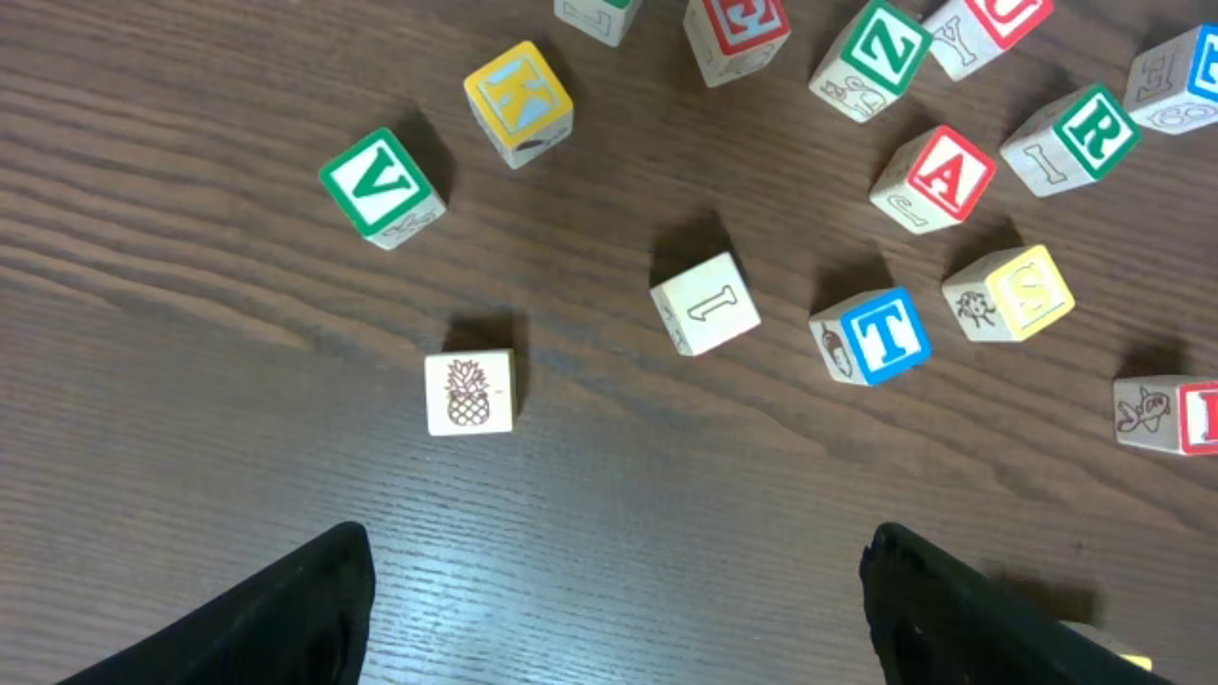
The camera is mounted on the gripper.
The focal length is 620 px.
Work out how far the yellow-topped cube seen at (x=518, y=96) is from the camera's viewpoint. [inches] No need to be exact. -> 9
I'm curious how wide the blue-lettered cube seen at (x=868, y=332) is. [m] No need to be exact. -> 0.04
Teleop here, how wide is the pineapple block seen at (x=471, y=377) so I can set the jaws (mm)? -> 31
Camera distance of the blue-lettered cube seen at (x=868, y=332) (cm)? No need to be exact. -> 24
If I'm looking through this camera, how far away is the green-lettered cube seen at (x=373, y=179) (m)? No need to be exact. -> 0.22
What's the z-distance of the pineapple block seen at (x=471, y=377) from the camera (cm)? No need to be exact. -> 22
